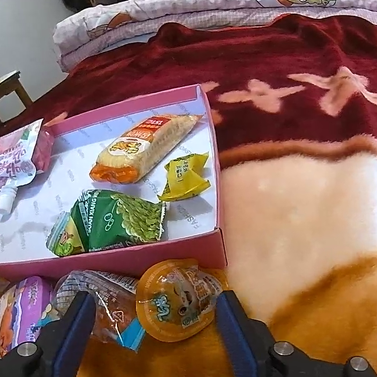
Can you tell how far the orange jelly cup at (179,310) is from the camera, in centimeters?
11.0 cm.
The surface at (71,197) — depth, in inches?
8.1 in.
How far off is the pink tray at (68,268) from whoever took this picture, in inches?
5.0 in.
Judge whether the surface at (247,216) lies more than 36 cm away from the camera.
No.
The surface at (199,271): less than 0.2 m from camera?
Yes.
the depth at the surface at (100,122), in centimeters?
26.2 cm.
